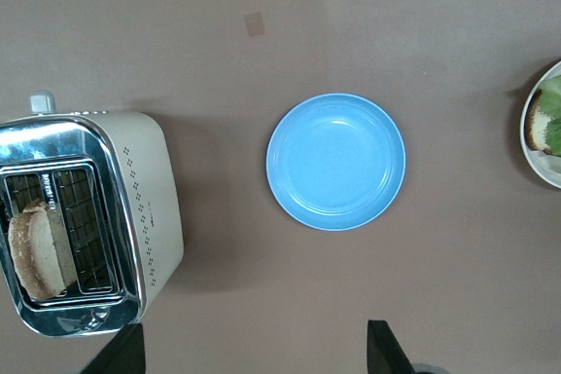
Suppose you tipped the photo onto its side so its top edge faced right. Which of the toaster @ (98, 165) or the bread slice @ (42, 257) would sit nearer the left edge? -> the bread slice
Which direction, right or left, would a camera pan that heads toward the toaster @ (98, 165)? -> left
